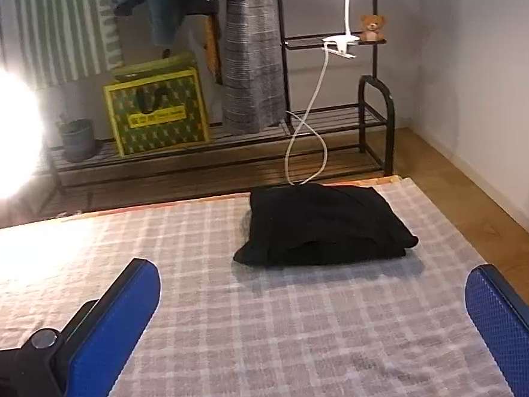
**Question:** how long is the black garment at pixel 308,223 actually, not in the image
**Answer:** 26.3 cm

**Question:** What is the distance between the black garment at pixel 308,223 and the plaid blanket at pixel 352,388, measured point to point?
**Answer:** 29.8 cm

